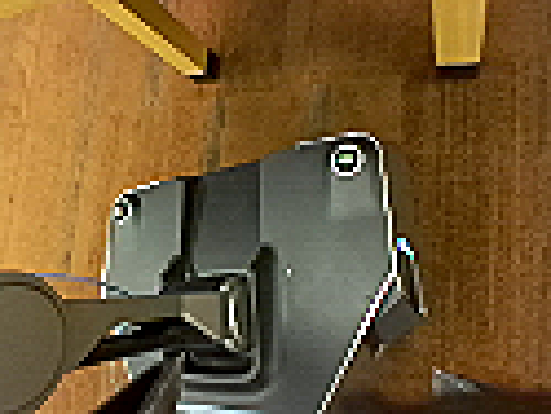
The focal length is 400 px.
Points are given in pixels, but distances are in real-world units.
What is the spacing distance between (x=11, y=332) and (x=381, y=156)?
21.38 inches

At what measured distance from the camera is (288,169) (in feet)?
2.37

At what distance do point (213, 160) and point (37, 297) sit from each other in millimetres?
844

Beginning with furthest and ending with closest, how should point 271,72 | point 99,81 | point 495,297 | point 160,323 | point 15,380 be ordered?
point 99,81 > point 271,72 > point 495,297 > point 160,323 > point 15,380

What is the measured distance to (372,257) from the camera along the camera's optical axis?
0.61 metres

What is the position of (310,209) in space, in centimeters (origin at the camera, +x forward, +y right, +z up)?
(68.2, 5.9, -0.4)

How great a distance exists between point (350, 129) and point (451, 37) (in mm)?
293

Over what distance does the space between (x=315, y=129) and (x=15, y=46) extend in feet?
5.40

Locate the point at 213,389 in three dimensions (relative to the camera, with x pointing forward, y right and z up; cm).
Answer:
(66.4, -10.4, -30.9)

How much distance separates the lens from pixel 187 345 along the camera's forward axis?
1.804 ft

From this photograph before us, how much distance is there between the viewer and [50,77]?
1633 millimetres

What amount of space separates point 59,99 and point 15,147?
1.092ft

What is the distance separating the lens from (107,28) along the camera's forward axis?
149.6 centimetres

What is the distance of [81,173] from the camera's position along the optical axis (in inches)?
56.77

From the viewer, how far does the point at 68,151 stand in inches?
59.02

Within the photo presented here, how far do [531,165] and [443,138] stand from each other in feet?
0.55

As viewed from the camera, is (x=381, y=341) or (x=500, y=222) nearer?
(x=381, y=341)

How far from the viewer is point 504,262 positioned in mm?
797

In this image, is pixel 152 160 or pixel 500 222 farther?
pixel 152 160

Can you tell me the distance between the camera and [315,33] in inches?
41.89

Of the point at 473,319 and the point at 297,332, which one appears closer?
the point at 297,332

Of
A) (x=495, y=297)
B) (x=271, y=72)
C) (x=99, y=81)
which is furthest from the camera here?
(x=99, y=81)

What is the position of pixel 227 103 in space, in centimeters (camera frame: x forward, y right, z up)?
(116.8, -14.4, 30.7)
